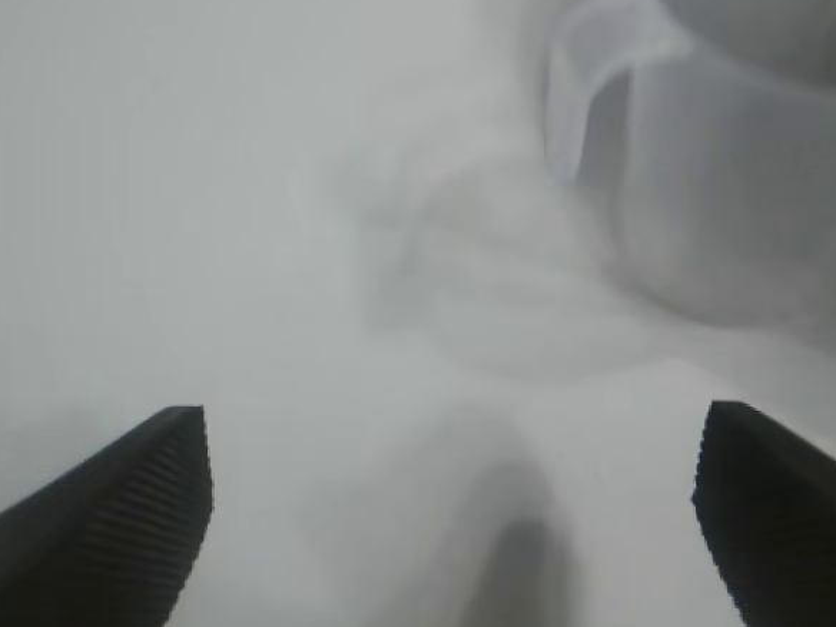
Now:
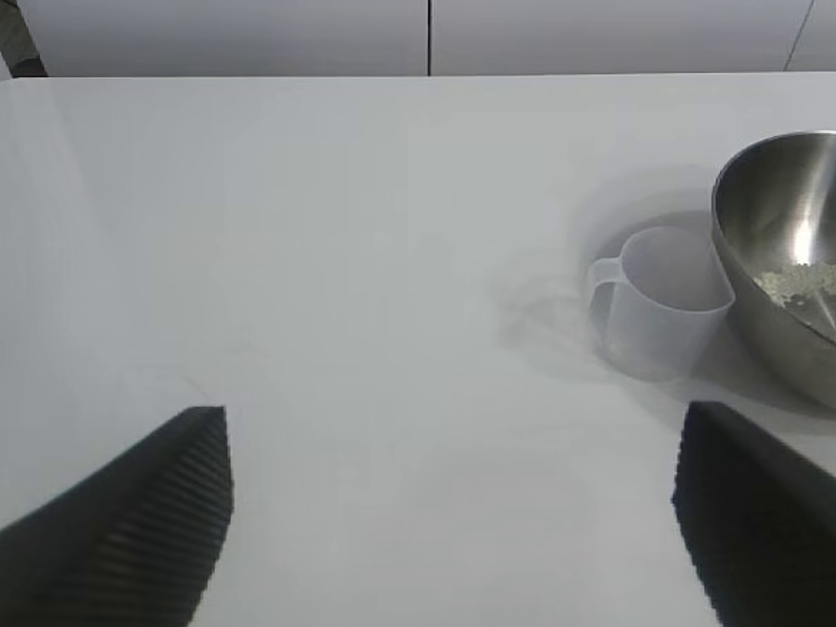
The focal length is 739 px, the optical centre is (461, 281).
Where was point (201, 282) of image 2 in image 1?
out of view
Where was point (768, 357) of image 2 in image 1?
out of view
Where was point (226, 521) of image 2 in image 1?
on the gripper
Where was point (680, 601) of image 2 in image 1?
out of view
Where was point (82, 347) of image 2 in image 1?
out of view
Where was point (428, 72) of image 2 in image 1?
out of view
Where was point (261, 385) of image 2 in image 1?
out of view
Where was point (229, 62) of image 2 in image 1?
out of view
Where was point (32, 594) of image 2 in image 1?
on the gripper
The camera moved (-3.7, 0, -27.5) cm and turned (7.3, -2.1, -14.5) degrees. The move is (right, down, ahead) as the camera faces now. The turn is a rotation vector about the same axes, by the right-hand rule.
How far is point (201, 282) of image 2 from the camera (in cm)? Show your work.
In image 1: out of view, so can't triangulate
Depth by eye ≈ 49.6 cm
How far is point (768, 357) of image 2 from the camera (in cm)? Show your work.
In image 1: out of view, so can't triangulate
Depth by eye ≈ 43.7 cm
